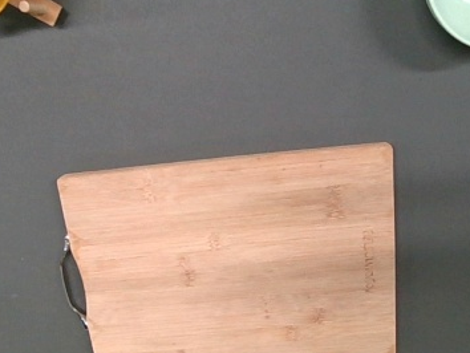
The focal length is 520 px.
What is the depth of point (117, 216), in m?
0.522
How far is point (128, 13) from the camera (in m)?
0.476
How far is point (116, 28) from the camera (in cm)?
48.0
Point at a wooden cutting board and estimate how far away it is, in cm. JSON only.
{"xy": [238, 263], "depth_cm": 53.1}
